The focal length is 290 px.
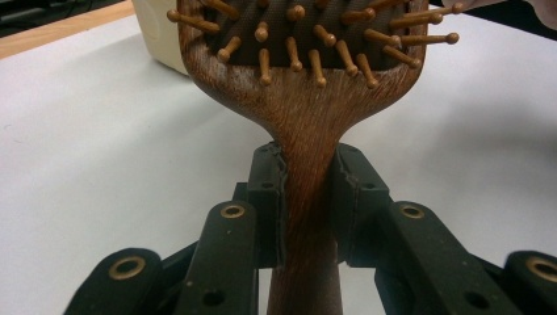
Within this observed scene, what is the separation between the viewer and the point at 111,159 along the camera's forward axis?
21.4 centimetres

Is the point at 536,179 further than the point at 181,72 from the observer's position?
No

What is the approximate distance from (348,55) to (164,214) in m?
0.155

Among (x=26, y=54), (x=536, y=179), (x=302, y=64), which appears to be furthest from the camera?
(x=26, y=54)

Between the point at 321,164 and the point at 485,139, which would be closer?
the point at 321,164

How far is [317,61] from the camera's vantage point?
0.085 meters

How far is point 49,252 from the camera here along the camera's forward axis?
166mm

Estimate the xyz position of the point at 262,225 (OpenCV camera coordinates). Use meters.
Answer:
(-0.004, 0.018, 0.075)

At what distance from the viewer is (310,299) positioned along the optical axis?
84 mm

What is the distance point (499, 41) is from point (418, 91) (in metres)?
0.197

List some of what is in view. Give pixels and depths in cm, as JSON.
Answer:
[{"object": "brush", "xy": [309, 131], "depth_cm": 8.8}]

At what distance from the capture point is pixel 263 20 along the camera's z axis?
0.279 ft

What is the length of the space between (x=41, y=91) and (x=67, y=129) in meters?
0.068

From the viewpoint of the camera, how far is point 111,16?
15.62 inches

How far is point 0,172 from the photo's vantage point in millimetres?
200

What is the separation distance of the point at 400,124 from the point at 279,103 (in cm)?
20.4

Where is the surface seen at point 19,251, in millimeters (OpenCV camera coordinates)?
(-151, 55, 165)

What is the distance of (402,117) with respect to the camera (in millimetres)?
266
